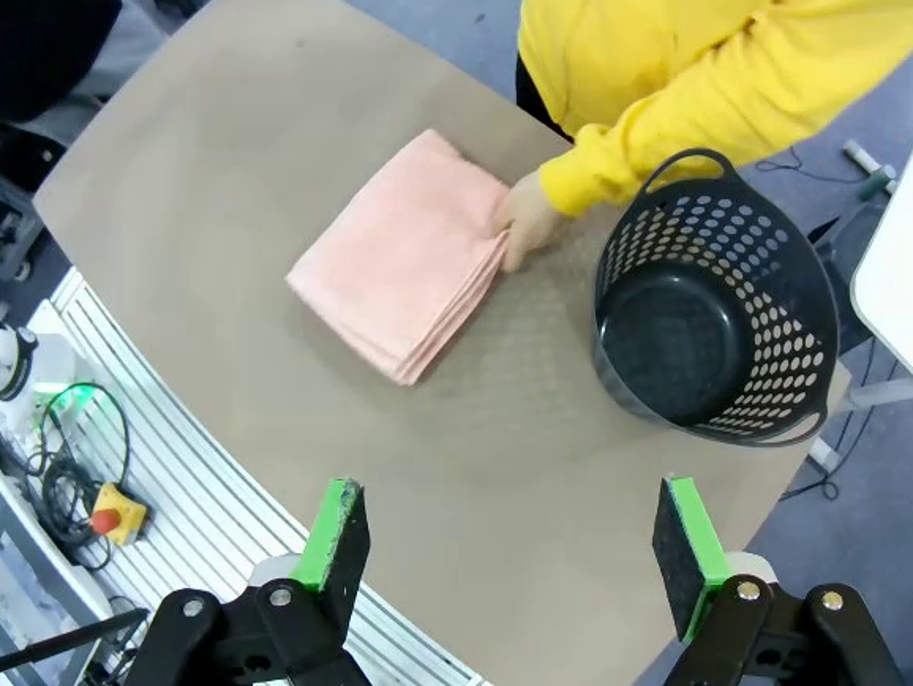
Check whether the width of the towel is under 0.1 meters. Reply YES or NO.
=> NO
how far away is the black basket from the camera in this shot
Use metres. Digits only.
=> 0.685
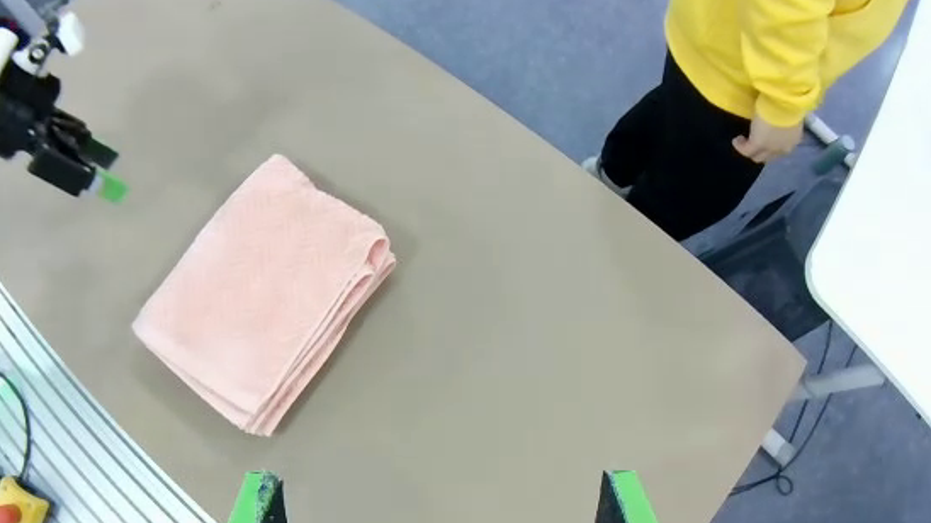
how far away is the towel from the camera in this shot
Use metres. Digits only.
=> 0.639
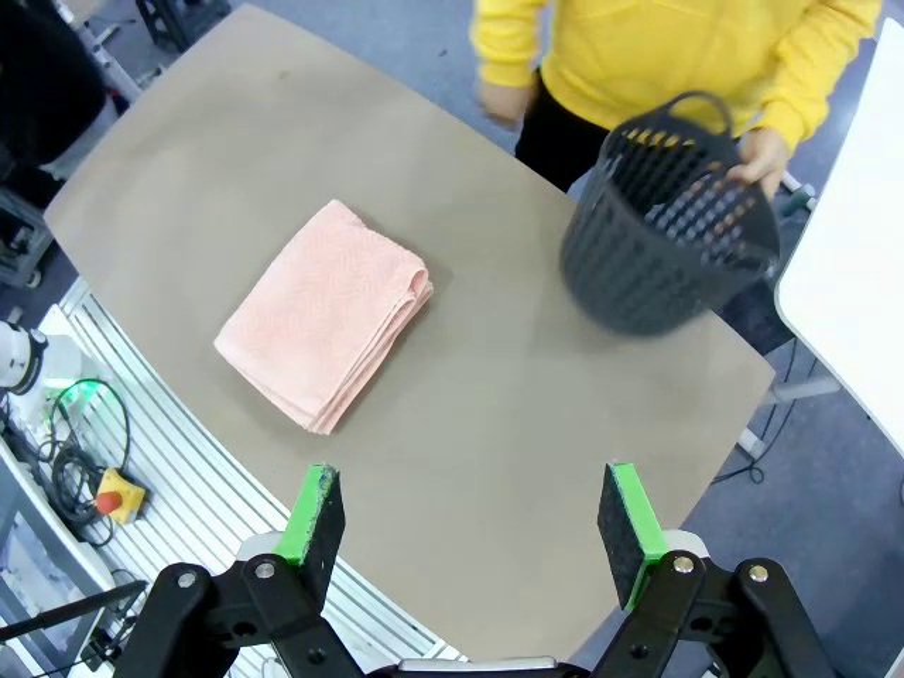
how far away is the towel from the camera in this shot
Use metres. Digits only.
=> 0.640
